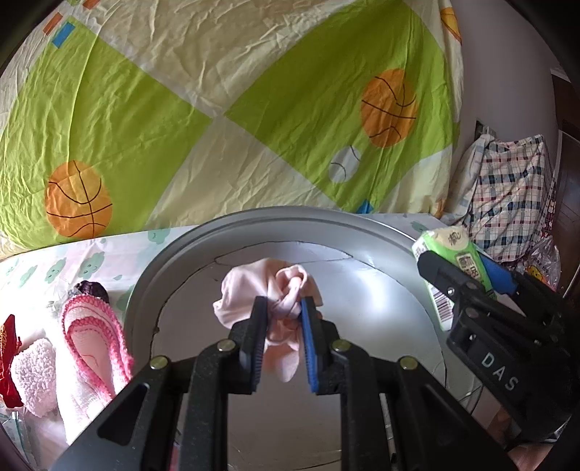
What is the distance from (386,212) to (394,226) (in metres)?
0.059

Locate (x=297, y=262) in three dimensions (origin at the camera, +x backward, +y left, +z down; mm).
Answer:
(-268, -16, 17)

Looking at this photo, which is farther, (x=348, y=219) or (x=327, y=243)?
(x=327, y=243)

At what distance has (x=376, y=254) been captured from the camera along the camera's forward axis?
0.255 m

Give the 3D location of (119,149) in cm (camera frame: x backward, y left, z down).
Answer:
(-21.9, 22.3, -13.4)

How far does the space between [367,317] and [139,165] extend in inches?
13.49

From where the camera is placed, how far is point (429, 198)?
0.414 m

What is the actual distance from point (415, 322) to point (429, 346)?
32 millimetres

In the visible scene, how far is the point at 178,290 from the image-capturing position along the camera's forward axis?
0.642 ft

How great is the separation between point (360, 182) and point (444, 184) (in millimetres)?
214

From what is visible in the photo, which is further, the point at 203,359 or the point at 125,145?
the point at 125,145

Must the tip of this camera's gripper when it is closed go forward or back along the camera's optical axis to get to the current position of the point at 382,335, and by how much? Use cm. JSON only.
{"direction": "forward", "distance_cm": 4.8}

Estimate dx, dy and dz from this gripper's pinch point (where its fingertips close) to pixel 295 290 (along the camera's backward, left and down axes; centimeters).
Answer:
(1.1, -0.7, -1.1)

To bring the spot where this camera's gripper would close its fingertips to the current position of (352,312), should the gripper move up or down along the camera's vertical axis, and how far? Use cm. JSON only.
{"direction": "down", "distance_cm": 2.9}

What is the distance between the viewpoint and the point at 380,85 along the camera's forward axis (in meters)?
0.279

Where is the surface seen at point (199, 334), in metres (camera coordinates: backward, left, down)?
(-0.168, 0.071, 0.074)

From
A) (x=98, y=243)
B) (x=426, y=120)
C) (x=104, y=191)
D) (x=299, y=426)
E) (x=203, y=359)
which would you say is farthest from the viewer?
(x=426, y=120)

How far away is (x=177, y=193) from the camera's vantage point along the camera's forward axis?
30.7cm

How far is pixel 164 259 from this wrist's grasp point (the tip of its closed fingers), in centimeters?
11.3

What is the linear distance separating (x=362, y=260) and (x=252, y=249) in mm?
139

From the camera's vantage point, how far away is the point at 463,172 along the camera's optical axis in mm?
416

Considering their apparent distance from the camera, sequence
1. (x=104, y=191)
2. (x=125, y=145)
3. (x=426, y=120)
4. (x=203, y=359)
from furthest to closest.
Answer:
(x=426, y=120)
(x=104, y=191)
(x=125, y=145)
(x=203, y=359)

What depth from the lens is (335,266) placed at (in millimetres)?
264

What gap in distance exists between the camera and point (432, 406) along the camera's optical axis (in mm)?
46

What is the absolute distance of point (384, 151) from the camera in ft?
1.163

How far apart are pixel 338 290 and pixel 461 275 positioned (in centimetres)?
14.7

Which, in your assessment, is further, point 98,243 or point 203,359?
point 98,243
